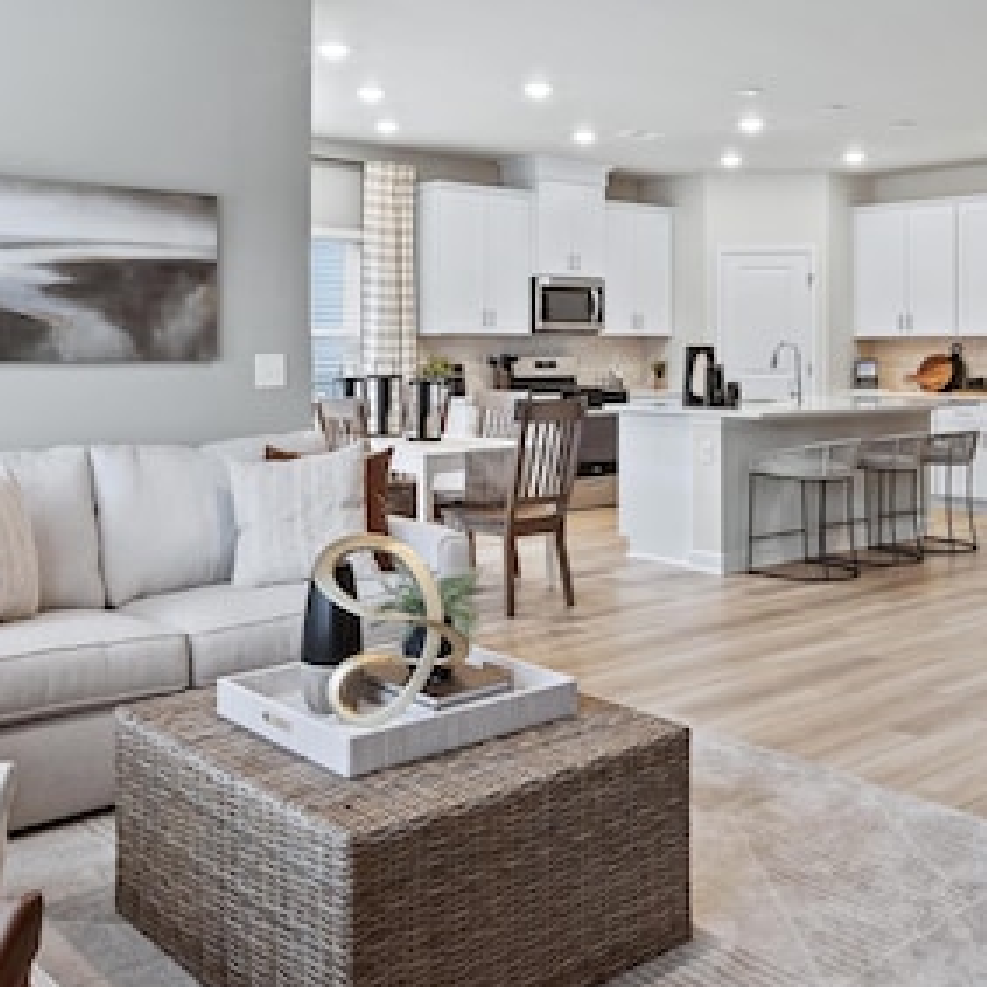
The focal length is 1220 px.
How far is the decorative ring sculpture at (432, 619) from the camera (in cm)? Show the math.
Edge pixels: (375, 531), (375, 725)
Actual size ≈ 35.7 cm
Size in the image = 725 - 531 = 194 px
Distance from the camera = focal length * actual size / size in the image = 1220 * 35.7 / 194 = 224.5 cm
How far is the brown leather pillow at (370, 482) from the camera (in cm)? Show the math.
Edge pixels: (262, 457), (393, 464)
Actual size ≈ 42.3 cm
Size in the image = sqrt((393 - 262)^2 + (464 - 457)^2) = 131 px
Distance from the camera = focal length * actual size / size in the image = 1220 * 42.3 / 131 = 393.9 cm
